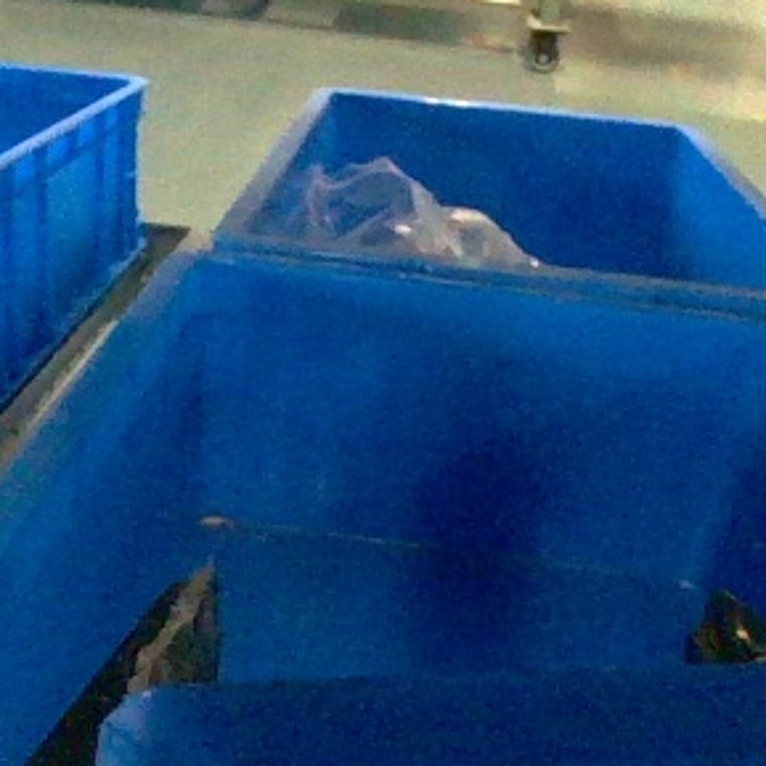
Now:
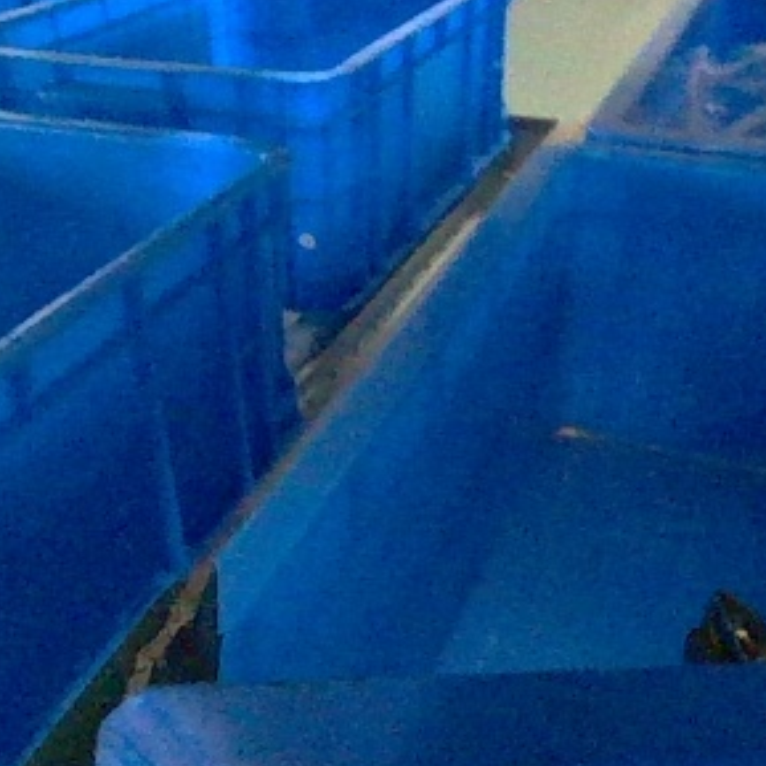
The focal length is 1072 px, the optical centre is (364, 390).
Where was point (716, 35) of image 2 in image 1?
[328, 155]
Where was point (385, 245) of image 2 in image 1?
[23, 349]
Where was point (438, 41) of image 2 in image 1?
[71, 151]
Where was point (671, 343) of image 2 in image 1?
[300, 431]
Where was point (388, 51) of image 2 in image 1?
[20, 160]
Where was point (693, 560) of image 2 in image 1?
[331, 629]
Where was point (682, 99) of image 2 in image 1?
[300, 210]
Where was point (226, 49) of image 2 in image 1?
out of view
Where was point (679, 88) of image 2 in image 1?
[298, 201]
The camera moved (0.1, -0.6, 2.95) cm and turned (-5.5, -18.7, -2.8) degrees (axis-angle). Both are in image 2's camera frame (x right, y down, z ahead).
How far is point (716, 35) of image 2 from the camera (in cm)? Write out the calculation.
In image 1: (328, 155)
Lens distortion: small
Without the rotation = (328, 155) rotated by (5.5, 18.7, 2.8) degrees = (707, 37)
Shift in x = 707 - 716 = -9 px, too small to triangulate
Depth ≈ 84.0 cm
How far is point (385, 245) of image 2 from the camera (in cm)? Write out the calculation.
In image 1: (23, 349)
Lens distortion: small
Without the rotation = (23, 349) rotated by (5.5, 18.7, 2.8) degrees = (387, 241)
Shift in y = 241 - 245 = -4 px, too small to triangulate
Depth ≈ 75.3 cm
